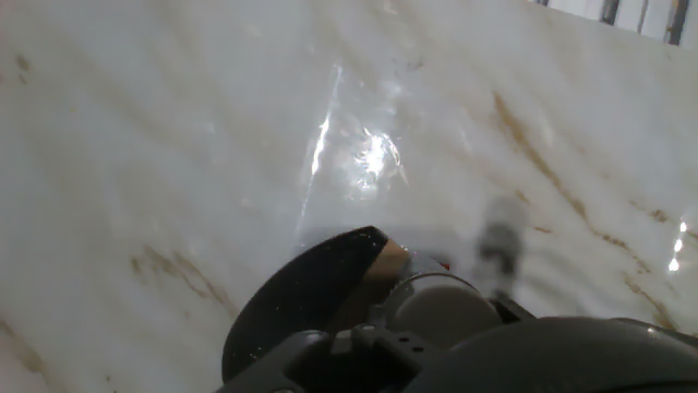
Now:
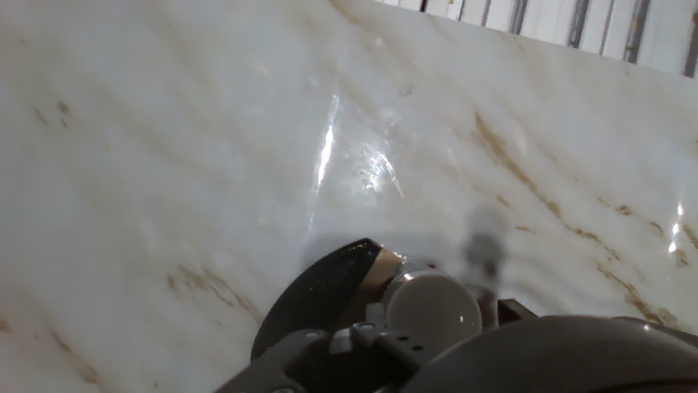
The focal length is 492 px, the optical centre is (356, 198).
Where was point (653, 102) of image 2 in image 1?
out of view
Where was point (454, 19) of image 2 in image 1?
out of view
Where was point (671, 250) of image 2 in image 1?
out of view
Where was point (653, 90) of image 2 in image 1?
out of view
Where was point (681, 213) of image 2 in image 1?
out of view
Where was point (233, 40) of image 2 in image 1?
out of view
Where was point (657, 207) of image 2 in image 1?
out of view
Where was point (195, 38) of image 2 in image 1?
out of view
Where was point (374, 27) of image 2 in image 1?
out of view
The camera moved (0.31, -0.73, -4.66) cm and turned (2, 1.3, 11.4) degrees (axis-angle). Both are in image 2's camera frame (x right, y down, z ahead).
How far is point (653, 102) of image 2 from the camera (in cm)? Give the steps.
Same point in image 1: out of view, so can't triangulate
Depth ≈ 36.5 cm
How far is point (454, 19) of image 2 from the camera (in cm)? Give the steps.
Same point in image 1: out of view, so can't triangulate
Depth ≈ 36.2 cm
